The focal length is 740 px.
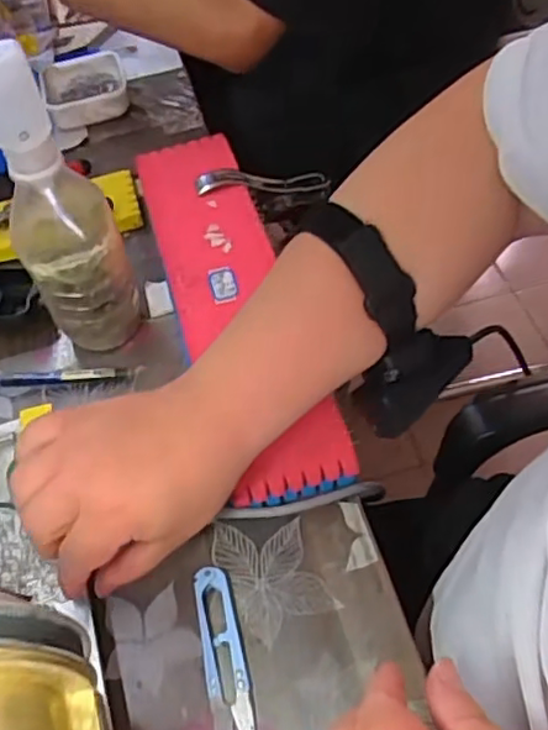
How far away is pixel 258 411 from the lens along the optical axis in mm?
391

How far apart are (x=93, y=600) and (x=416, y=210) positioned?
0.28 metres

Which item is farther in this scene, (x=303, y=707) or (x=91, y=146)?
(x=91, y=146)

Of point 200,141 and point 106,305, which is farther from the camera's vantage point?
point 200,141

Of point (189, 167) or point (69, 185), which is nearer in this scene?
point (69, 185)

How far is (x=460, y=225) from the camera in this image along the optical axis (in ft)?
1.30

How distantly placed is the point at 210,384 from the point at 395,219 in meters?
0.13

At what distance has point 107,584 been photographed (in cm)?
39.9

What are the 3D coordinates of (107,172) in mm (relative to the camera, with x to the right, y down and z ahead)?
(-145, -168, 650)

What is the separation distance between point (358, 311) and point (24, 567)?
0.24 metres

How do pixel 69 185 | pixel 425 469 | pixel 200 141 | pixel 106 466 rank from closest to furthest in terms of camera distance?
1. pixel 106 466
2. pixel 69 185
3. pixel 425 469
4. pixel 200 141

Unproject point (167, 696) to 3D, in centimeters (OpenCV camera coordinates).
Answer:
(-5.7, 17.8, 39.0)

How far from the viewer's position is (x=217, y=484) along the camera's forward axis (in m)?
0.38

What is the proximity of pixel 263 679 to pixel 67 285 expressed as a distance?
0.890 ft

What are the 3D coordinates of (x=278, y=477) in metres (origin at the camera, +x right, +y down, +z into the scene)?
(0.002, 0.067, 0.443)

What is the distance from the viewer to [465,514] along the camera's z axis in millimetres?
514

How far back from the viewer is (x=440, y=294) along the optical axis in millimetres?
403

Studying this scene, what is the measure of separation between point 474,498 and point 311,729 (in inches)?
8.31

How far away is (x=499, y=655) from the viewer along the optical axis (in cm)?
33.3

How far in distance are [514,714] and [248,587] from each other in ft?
0.53

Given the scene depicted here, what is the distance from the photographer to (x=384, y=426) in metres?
0.43

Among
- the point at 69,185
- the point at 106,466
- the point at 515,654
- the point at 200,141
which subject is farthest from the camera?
the point at 200,141

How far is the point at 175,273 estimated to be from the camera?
21.51 inches
